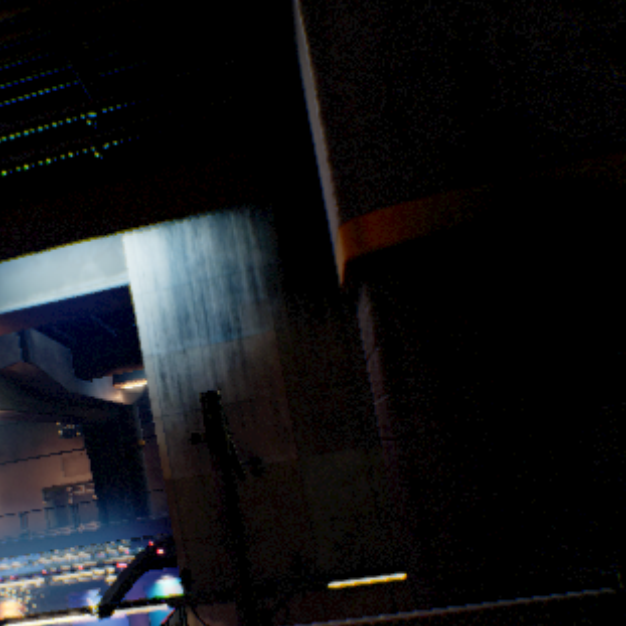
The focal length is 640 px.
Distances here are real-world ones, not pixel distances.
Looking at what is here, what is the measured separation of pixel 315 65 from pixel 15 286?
39.5 ft

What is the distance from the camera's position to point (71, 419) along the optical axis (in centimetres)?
2969

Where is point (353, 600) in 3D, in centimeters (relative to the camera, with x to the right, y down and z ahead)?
(90, 650, 1401)

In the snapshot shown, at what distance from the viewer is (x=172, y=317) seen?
50.2ft

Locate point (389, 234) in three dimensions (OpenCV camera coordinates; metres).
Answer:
(0.57, -0.58, 5.69)

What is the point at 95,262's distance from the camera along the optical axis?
1561cm

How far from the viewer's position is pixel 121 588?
45.0 ft

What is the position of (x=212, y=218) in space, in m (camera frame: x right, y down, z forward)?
(-2.49, -2.14, 15.76)

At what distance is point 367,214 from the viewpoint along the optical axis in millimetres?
5761

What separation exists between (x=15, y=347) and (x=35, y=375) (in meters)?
2.39

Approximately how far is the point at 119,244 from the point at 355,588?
9851 millimetres

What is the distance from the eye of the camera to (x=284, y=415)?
14837 mm

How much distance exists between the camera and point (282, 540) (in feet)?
46.8

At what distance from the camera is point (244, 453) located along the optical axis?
48.1 ft

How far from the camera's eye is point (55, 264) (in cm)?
1560
